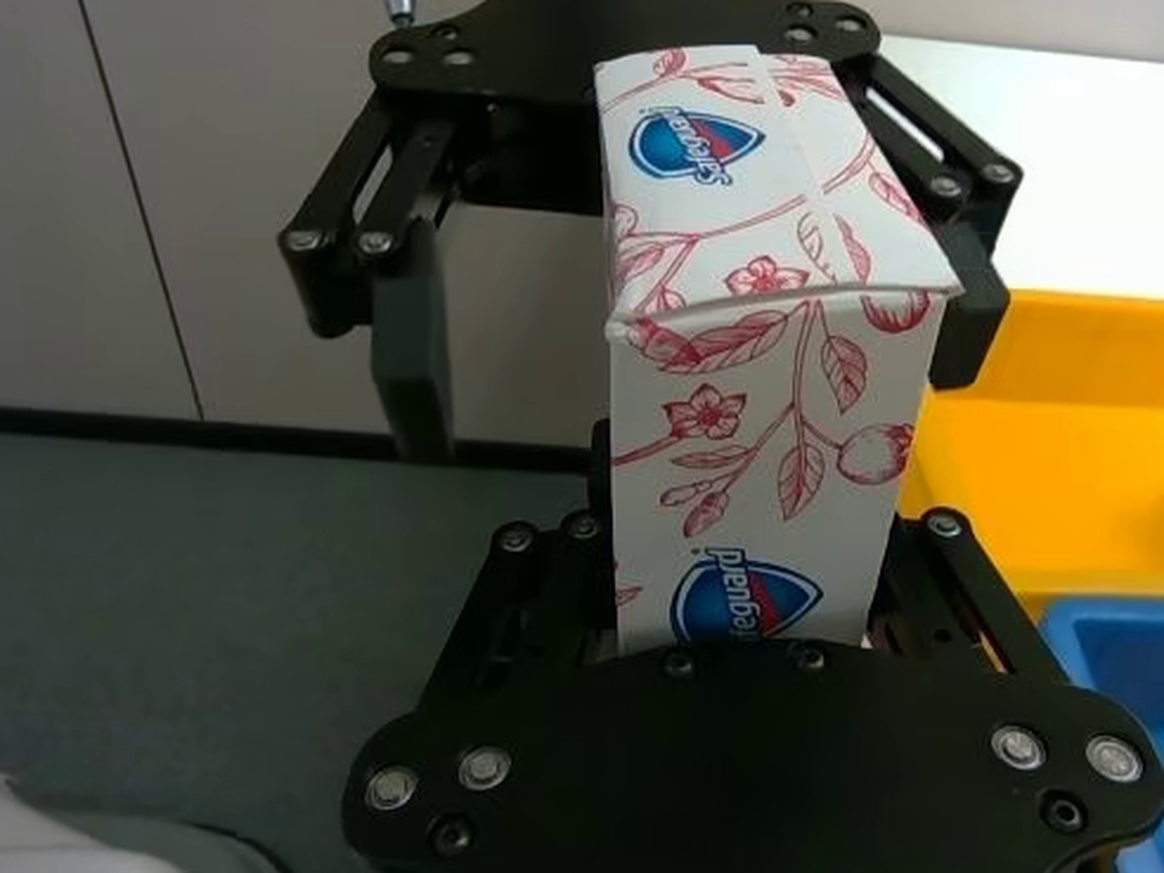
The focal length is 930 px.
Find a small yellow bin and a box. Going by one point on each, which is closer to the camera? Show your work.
Small yellow bin: at (1098, 398), depth ≈ 47.0 cm
Box: at (781, 285), depth ≈ 9.7 cm
Comparison: 9.7 < 47.0
Closer to the camera: box
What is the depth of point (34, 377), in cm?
118.5
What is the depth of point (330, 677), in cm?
103.3
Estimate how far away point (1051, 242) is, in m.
0.624
